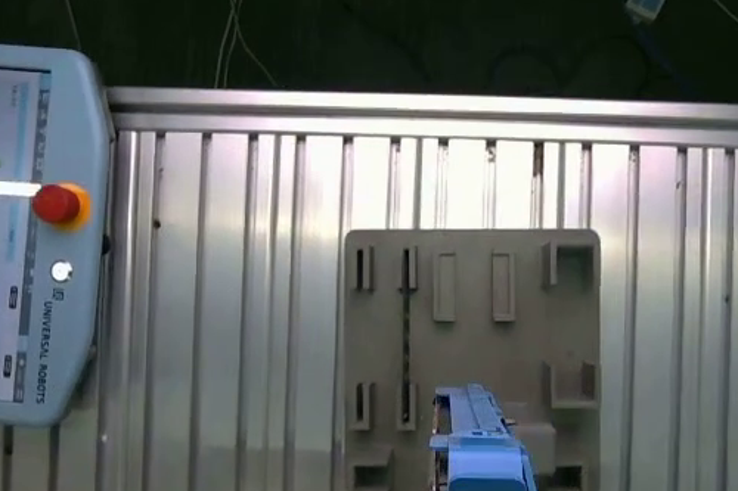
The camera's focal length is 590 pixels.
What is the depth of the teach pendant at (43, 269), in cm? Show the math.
Actual size ≈ 29.5 cm
Opposite edges: (43, 49), (43, 425)
Apparent size = 425 - 49 = 376 px
Distance from the camera = focal length · actual size / apparent size = 590 · 29.5 / 376 = 46.3 cm
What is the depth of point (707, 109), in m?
0.486
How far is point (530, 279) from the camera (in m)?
0.477
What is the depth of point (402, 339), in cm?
47.8
